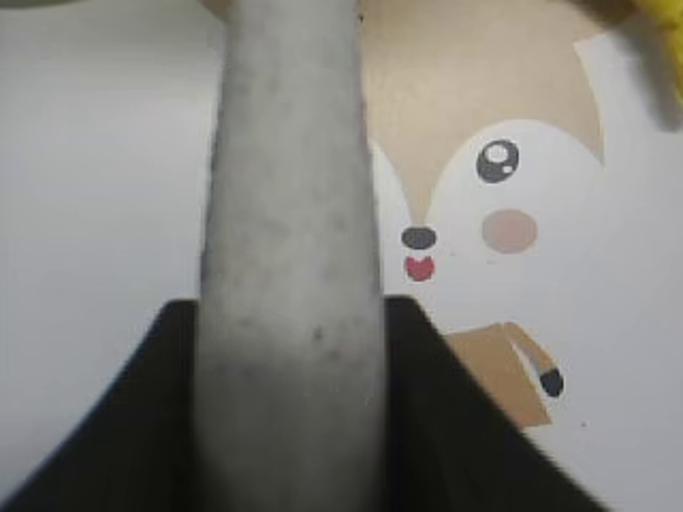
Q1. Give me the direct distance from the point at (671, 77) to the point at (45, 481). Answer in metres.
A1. about 0.21 m

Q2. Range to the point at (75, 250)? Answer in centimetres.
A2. about 25 cm

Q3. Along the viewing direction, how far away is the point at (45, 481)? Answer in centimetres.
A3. about 8 cm

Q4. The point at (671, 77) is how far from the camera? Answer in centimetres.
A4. about 26 cm

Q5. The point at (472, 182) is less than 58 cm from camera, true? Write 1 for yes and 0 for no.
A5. 1

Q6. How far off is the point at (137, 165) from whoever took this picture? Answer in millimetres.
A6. about 254 mm

